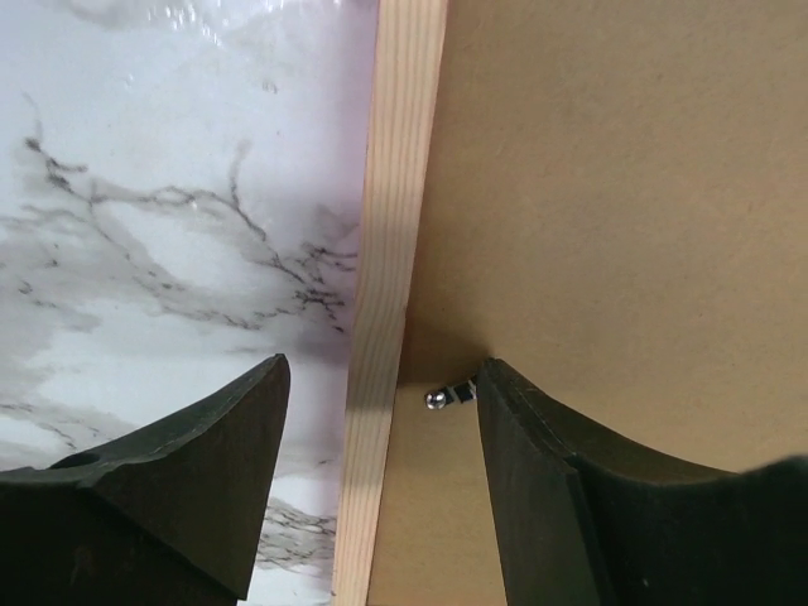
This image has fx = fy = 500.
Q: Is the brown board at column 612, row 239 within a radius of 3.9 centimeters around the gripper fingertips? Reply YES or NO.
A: NO
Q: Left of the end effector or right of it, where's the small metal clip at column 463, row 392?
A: right
